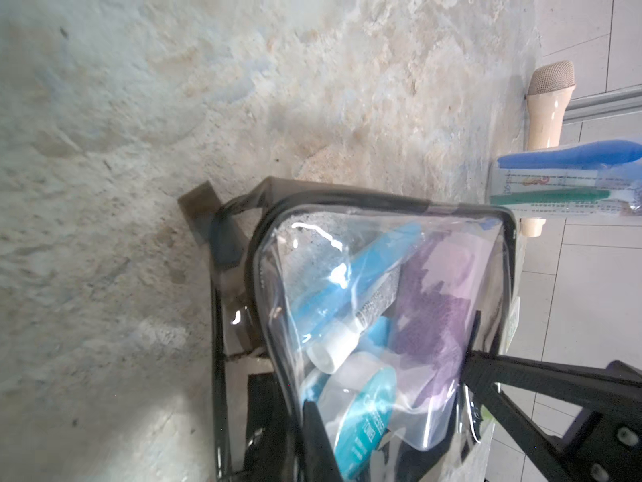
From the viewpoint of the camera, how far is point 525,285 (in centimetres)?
64.7

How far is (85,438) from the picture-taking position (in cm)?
6.8

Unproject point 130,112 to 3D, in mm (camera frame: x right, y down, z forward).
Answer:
(-55, -34, 73)

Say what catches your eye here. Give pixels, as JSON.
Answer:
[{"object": "clear black-trimmed toiletry pouch", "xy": [377, 313]}]

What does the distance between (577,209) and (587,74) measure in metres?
0.417

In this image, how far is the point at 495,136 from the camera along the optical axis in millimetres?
328

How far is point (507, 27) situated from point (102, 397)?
0.441m

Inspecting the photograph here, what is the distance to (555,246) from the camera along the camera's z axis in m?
0.638

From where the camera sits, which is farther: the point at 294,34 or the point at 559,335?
the point at 559,335

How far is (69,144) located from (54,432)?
7.2cm

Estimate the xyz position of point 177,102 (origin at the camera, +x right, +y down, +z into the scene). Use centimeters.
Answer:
(-4.6, -4.1, 8.2)

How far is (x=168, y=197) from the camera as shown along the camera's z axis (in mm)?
81

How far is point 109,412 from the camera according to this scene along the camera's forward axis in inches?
2.85

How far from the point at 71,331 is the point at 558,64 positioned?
0.562 m

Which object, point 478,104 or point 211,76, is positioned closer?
point 211,76

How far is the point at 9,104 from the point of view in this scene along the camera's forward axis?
0.182ft

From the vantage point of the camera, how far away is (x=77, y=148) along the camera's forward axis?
0.065m
